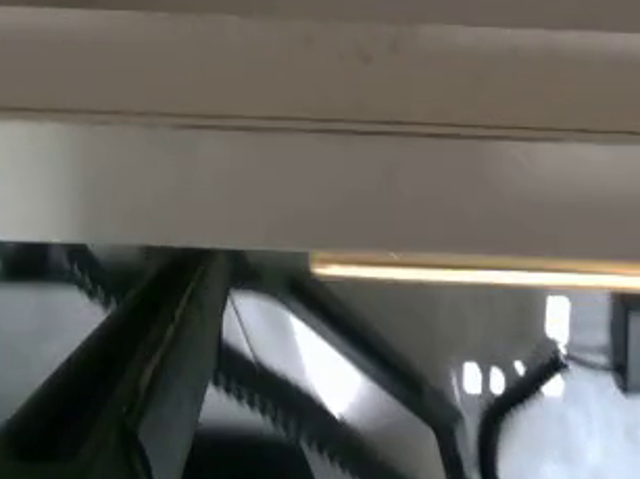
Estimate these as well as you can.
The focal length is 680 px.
| dist point (547, 436) to point (288, 448) (metres) | 0.382 |
| point (209, 438) camera distance (metres) | 0.433 |
| point (547, 436) minus point (445, 442) depth (metres) | 0.267 |
| distance point (445, 442) to point (209, 438) (metres) | 0.147 |
| point (215, 436) depth value (metres) | 0.430 |
